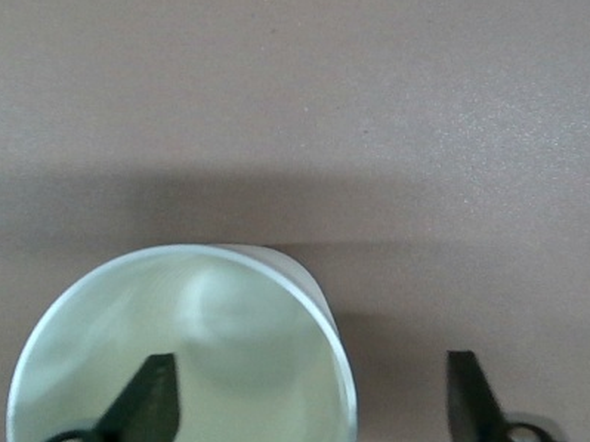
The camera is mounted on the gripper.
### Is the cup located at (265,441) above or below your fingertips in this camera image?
Below

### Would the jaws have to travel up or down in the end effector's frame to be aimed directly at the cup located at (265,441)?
Down

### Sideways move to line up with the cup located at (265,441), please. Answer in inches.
Left: 0.7 inches

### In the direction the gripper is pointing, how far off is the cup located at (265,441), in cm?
1.8 centimetres

